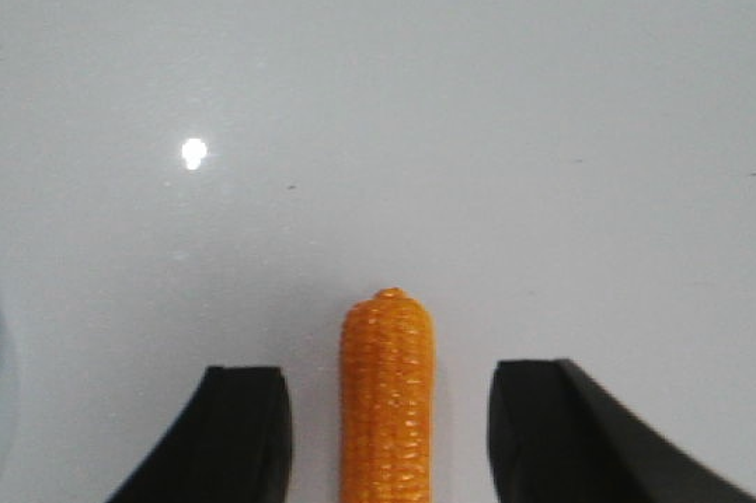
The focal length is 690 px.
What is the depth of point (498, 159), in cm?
39.2
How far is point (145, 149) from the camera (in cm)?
38.5
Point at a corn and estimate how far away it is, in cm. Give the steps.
Pixel: (387, 328)
Endpoints: (342, 434), (429, 434)
Apparent size = 429 - 342 = 87 px
Real size ≈ 3.7 cm
Depth = focal length * real size / apparent size = 690 * 3.7 / 87 = 29.3 cm
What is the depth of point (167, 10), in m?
0.422
